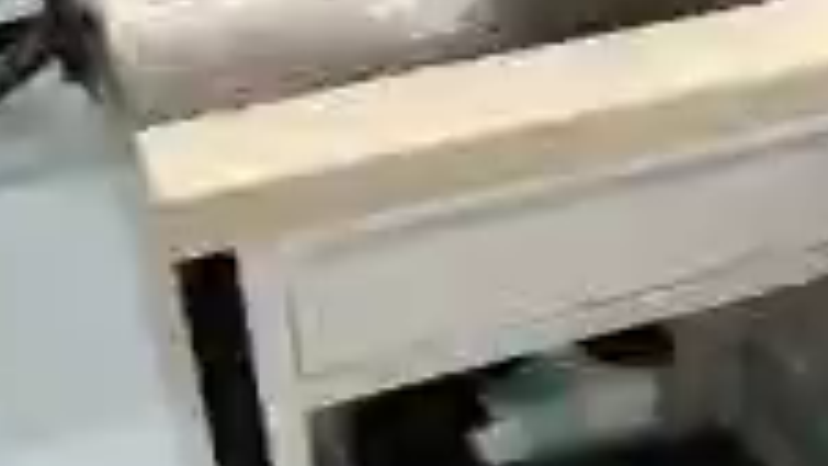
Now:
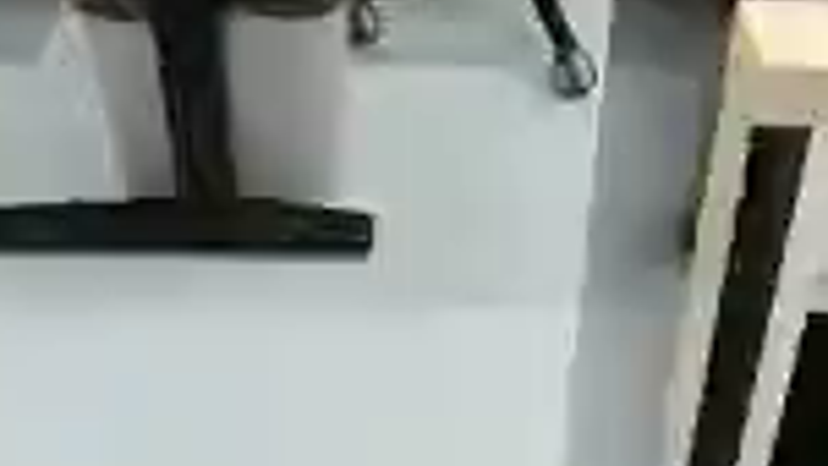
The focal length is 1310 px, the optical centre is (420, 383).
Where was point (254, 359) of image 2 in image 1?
out of view
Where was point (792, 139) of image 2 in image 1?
[220, 264]
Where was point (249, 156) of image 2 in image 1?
out of view
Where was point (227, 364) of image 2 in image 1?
out of view
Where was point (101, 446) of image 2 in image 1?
out of view
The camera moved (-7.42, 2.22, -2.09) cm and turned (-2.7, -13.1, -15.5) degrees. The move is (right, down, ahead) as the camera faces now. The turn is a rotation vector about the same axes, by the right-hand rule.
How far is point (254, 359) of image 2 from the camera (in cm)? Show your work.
Same point in image 1: out of view, so can't triangulate
Estimated depth: about 151.1 cm
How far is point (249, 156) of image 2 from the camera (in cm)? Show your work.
Same point in image 1: out of view, so can't triangulate
Estimated depth: about 161.7 cm
